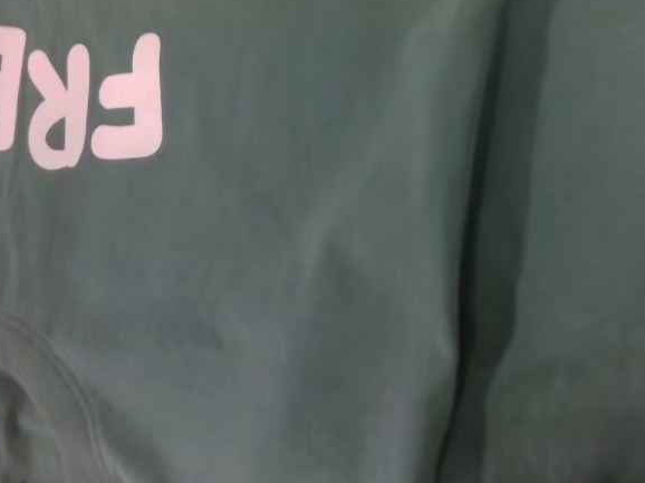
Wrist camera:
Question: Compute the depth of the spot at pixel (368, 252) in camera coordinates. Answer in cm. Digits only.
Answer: 21.1

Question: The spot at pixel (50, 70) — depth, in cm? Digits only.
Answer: 28.3

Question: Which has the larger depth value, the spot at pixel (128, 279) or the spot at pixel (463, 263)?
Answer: spot at pixel (128, 279)

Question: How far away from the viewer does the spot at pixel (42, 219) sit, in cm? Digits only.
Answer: 28.3

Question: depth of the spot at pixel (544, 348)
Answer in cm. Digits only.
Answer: 19.3

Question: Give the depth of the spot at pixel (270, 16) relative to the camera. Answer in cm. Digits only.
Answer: 23.6

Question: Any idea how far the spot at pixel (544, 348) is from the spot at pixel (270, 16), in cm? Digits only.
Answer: 14.2

